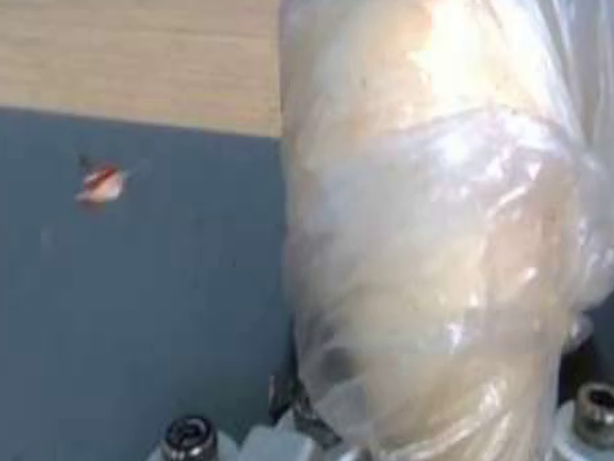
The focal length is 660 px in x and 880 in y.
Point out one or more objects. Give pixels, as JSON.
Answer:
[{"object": "wrapped ball", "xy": [447, 208]}]

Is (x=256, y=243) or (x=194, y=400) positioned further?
(x=256, y=243)

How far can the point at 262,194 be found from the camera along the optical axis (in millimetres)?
307

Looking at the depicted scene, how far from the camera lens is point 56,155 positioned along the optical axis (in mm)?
323

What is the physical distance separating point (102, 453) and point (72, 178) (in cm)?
12.9

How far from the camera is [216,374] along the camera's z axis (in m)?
0.234

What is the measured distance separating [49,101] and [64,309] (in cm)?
13.6

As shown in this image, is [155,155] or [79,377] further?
[155,155]

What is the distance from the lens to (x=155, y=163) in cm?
32.1

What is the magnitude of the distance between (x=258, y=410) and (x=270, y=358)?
0.77 inches

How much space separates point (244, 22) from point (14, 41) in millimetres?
138

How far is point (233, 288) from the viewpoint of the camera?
265 millimetres

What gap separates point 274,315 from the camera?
25.6cm

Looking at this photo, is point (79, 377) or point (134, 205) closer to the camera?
point (79, 377)

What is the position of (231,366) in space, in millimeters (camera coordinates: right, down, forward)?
(-27, 37, 238)

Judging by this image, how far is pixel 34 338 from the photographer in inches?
9.63

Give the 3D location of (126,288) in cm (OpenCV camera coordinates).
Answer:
(-7.0, 1.7, 26.4)

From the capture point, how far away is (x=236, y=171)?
32.0cm
